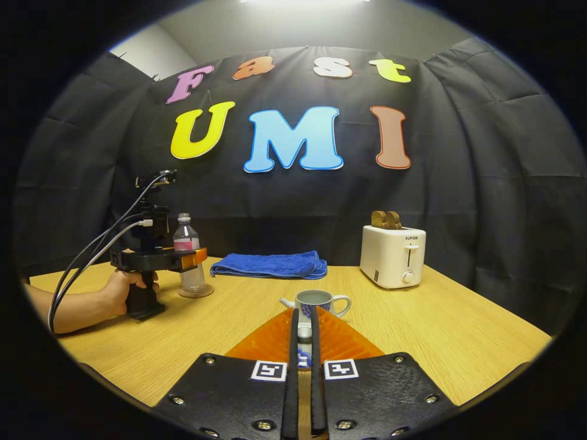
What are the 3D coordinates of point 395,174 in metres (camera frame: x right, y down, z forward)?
(0.369, -0.191, 0.627)

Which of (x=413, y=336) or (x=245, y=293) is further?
(x=245, y=293)

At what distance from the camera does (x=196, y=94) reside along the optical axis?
737 millimetres

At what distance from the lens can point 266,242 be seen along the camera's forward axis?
703 mm

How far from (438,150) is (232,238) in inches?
36.15

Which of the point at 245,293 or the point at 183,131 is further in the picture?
the point at 183,131

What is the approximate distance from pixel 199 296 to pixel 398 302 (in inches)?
17.20

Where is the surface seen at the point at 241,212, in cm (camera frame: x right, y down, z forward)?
(-19.1, -3.2, 70.3)

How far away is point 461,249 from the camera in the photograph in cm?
50.8

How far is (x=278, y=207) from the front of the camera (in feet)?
2.232

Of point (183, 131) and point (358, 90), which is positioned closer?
point (358, 90)

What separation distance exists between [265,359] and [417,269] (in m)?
0.453

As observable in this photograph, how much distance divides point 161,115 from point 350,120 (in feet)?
3.100

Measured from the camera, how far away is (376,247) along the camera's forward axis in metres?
0.465

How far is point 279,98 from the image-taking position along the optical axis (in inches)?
27.07

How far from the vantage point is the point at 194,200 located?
72.9 cm

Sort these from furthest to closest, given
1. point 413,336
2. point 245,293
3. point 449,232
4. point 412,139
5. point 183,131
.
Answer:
1. point 183,131
2. point 412,139
3. point 449,232
4. point 245,293
5. point 413,336

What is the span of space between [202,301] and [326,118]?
78.0cm

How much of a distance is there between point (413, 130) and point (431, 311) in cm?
74.0

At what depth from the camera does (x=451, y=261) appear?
53.3 centimetres

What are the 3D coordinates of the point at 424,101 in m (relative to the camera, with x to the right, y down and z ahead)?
(0.593, -0.633, 0.588)

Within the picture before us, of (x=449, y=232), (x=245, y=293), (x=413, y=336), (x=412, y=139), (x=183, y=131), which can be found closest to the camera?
(x=413, y=336)

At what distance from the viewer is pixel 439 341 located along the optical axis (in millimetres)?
173
